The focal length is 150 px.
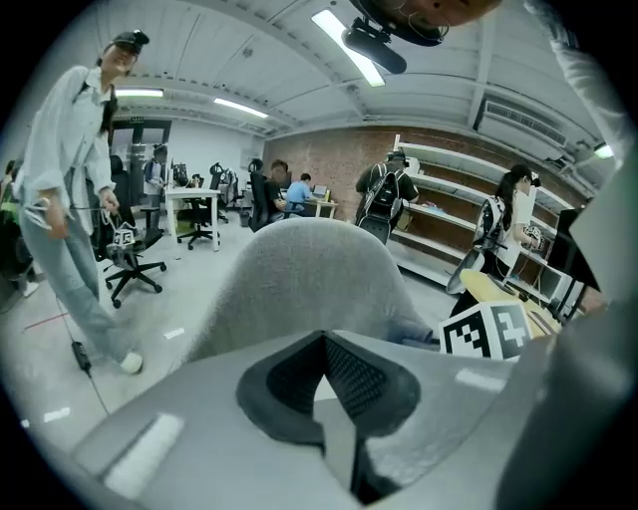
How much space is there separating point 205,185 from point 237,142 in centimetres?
161.7

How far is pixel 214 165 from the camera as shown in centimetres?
160.8

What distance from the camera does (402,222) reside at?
1.953m

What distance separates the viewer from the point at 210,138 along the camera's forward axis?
116.24 inches

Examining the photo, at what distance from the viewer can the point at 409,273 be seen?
209.8 cm

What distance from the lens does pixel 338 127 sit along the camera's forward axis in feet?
8.547

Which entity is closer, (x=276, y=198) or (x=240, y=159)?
(x=276, y=198)

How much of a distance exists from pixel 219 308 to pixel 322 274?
0.164 m

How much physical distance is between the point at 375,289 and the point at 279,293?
0.570 ft

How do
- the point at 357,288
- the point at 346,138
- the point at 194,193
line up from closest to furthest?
the point at 357,288, the point at 194,193, the point at 346,138

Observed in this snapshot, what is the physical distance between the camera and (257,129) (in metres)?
3.529

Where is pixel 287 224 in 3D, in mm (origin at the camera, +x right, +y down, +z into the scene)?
(-50, -50, 224)

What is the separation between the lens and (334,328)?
287 millimetres

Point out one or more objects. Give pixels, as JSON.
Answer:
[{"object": "person", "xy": [70, 149]}]

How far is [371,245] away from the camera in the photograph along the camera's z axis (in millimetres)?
261

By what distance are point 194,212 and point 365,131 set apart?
127.52 inches

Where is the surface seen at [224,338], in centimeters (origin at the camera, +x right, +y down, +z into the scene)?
(-13.4, 11.4, 17.5)

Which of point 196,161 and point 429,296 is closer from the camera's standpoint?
point 429,296
